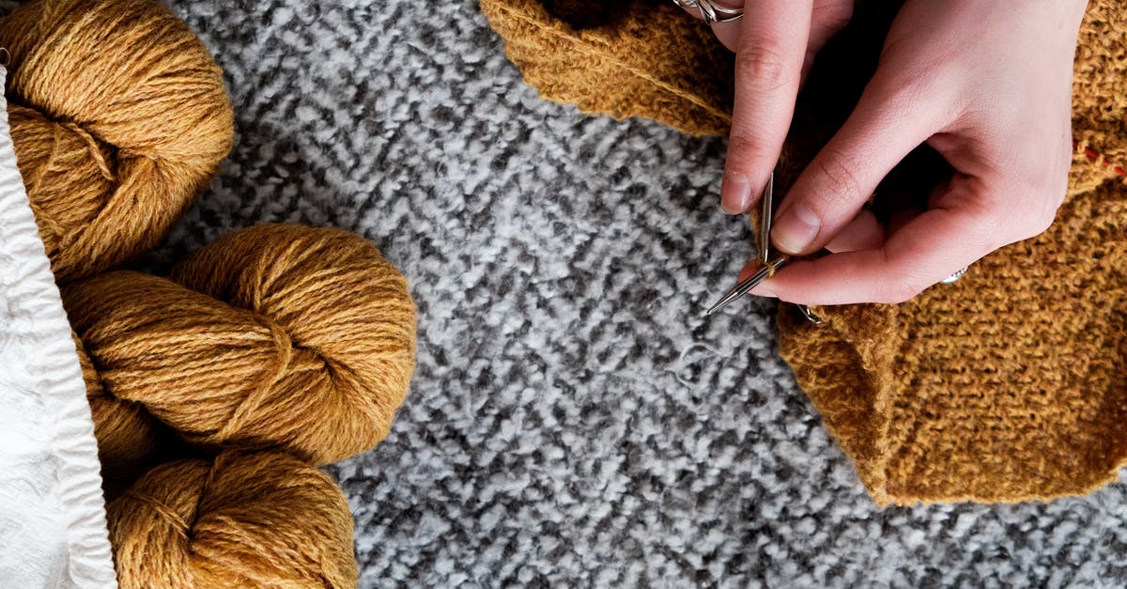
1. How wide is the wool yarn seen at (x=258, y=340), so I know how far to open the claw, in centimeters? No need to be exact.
6
